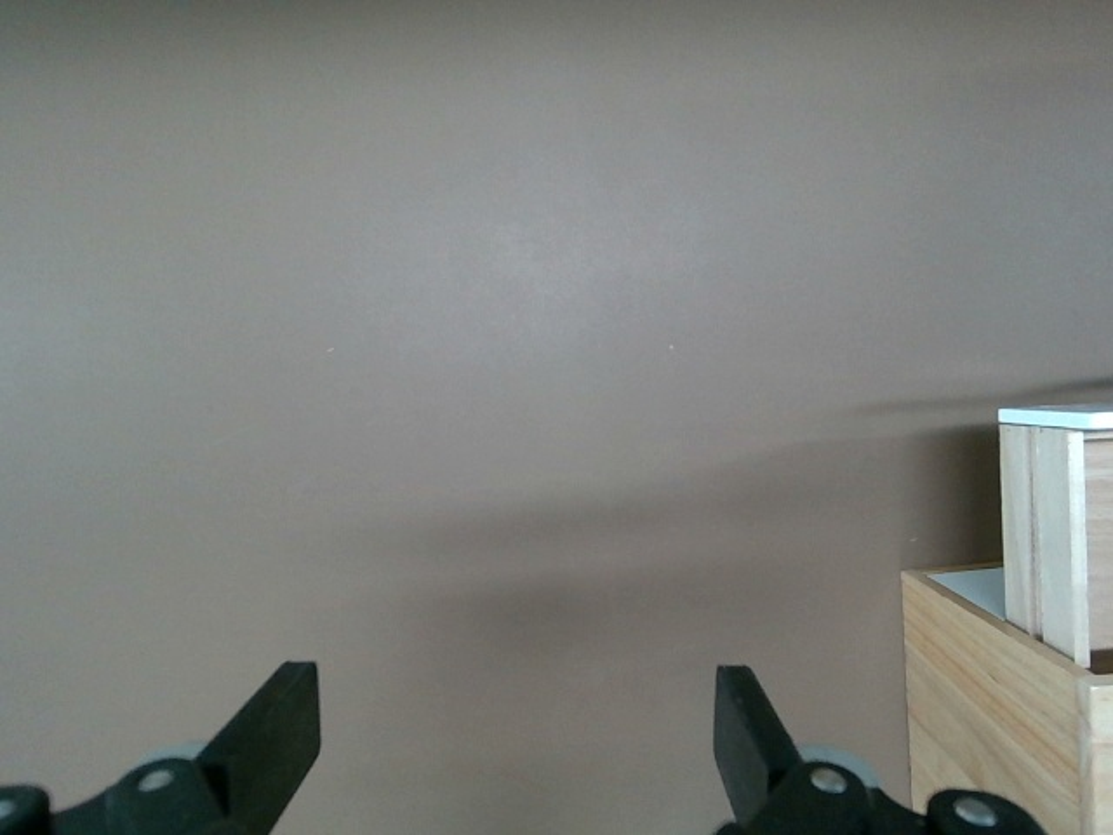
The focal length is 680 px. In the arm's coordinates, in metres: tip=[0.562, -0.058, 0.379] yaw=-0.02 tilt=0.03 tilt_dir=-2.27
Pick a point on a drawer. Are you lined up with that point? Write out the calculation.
Drawer: at (1044, 522)
Going straight down, the gripper lands at: (559, 448)
Error right in the picture ~ 0.299 m
Error up in the picture ~ -0.028 m
Picture right, in the arm's axes = (cos(yaw), sin(yaw)) = (cos(-0.02), sin(-0.02)) = (1.000, -0.020)
Picture up, in the arm's axes = (-sin(yaw), cos(yaw)) = (0.020, 1.000)
Move = error right * picture right + error up * picture up = 0.299 * (1.000, -0.020) + (-0.028) * (0.020, 1.000) = (0.298, -0.034) m
Goal = tip + move = (0.562, -0.058) + (0.298, -0.034) = (0.860, -0.092) m
Length of the move = sqrt(0.298**2 + (-0.034)**2) = 0.300 m
Lined up (within 0.02 m)? 0.300 >= 0.02, so no
